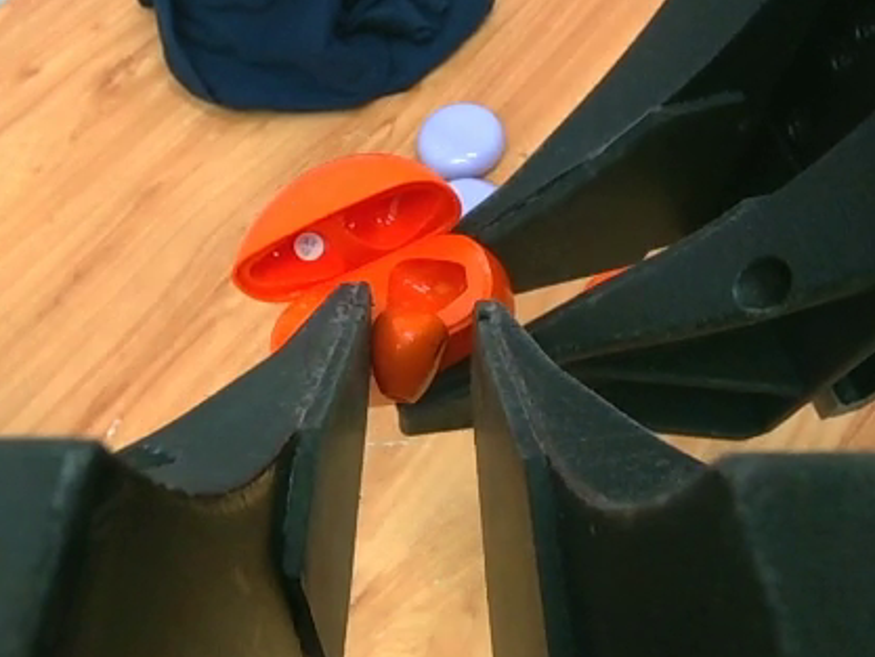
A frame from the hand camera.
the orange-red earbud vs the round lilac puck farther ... round lilac puck
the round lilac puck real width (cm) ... 5.1
